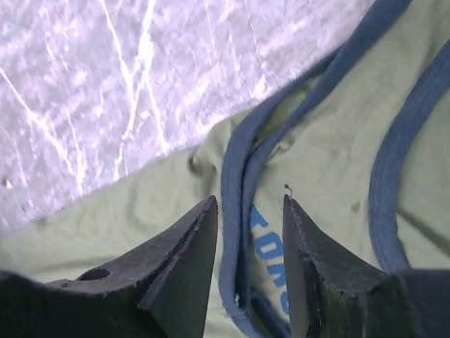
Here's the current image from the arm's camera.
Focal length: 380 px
1. If this picture were projected onto a screen, which side would the green cloth at [448, 228] be on for the audience in front: left or right?
right
2. When the fabric at [370, 138] is dragged toward the photo's centre, which side of it leads, left or right?
left
